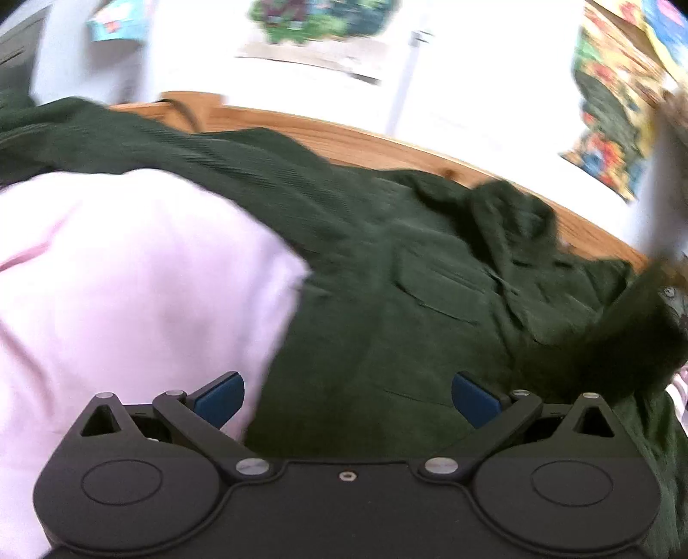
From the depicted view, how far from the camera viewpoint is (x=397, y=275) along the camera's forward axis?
1.135 feet

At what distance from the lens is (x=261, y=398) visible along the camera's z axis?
0.682ft

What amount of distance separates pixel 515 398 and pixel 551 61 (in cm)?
62.6

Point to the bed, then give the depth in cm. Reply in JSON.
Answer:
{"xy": [129, 280], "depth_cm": 16.0}

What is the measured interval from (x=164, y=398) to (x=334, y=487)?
0.206ft

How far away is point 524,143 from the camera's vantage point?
47.0 cm

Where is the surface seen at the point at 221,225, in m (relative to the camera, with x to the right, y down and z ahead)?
(-0.096, -0.054, 0.227)

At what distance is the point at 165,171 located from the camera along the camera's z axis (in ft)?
0.718

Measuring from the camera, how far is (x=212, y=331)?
0.192m

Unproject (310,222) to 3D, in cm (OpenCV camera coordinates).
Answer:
(-3.4, -6.6, 28.7)

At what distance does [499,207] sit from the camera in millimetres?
433

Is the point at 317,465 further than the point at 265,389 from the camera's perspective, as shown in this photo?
No

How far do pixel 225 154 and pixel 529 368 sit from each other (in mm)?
396

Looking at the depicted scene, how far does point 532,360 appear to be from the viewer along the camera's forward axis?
339mm

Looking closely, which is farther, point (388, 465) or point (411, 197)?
point (411, 197)

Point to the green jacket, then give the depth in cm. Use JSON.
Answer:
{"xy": [387, 327], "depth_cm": 30.6}

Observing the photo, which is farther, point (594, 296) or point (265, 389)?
point (594, 296)

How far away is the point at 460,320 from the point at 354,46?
0.461 m

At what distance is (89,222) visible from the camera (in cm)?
16.0
